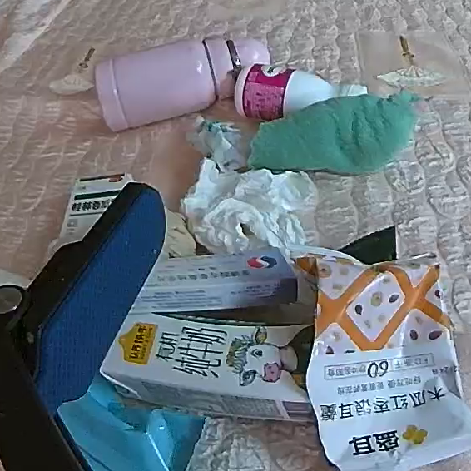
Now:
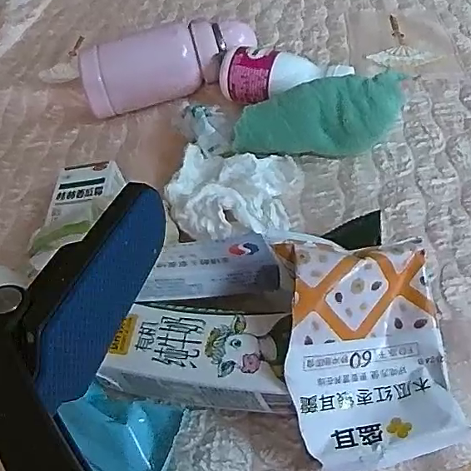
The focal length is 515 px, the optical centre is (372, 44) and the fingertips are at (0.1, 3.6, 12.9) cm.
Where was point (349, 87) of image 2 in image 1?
[363, 107]
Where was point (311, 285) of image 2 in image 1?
[332, 298]
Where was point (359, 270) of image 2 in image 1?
[378, 284]
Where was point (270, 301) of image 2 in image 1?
[287, 313]
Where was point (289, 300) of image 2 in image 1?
[309, 312]
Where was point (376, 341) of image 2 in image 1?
[393, 351]
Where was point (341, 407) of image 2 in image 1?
[359, 415]
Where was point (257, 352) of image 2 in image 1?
[278, 362]
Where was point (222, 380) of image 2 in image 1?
[243, 389]
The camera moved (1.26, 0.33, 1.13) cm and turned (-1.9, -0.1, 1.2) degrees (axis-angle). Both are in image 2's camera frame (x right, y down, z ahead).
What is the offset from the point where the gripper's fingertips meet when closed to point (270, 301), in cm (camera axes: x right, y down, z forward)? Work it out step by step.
Same point in image 1: (287, 313)
Lens distortion: too large to triangulate
Depth by eye: about 26.1 cm
Right of the camera: about -5.8 cm
Down from the camera: about 14.5 cm
Offset = (right, down, depth) - fingertips = (-5.8, 14.5, 26.1) - (0.1, 3.6, 12.9) = (-5.9, 10.9, 13.2) cm
Between the fingers? no
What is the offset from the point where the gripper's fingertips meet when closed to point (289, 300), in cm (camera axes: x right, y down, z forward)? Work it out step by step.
Same point in image 1: (309, 312)
Lens distortion: too large to triangulate
Depth by eye: about 26.4 cm
Right of the camera: about -4.7 cm
Down from the camera: about 14.6 cm
Offset = (right, down, depth) - fingertips = (-4.7, 14.6, 26.4) - (0.1, 3.6, 12.9) = (-4.8, 11.0, 13.5) cm
Between the fingers? no
